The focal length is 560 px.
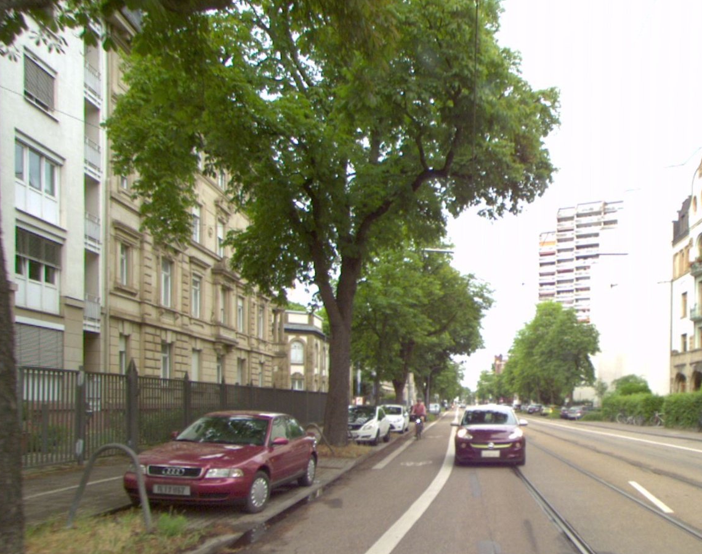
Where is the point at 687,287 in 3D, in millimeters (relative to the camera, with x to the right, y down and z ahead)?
(26946, 203, 41604)

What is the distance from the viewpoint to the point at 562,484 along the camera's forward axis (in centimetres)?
963

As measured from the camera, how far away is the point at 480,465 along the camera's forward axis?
11905mm

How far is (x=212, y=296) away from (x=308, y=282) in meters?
19.0

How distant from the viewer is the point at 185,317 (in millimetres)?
30397

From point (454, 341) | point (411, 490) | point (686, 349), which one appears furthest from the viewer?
point (454, 341)

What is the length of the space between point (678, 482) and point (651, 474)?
4.22 ft

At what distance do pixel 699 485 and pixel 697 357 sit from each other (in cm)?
2979

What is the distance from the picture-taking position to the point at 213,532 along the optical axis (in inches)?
298

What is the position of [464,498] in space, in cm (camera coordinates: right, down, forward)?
(183, 365, 877)

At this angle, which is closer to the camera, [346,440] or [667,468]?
[667,468]

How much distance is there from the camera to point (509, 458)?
12167mm

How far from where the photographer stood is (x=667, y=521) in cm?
636

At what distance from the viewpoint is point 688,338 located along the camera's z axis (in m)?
40.3

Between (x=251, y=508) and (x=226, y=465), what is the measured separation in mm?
695

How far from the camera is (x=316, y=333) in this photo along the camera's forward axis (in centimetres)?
5454

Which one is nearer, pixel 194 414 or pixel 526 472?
pixel 526 472

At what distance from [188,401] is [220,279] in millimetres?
17559

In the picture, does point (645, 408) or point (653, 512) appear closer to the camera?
point (653, 512)

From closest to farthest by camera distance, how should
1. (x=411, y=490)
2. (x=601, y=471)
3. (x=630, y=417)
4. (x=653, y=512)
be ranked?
(x=653, y=512), (x=411, y=490), (x=601, y=471), (x=630, y=417)

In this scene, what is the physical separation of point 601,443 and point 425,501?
1298 cm

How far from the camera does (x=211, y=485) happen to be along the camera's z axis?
763cm

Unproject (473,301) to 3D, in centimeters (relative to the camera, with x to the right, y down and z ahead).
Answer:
(686, 124, 3151)
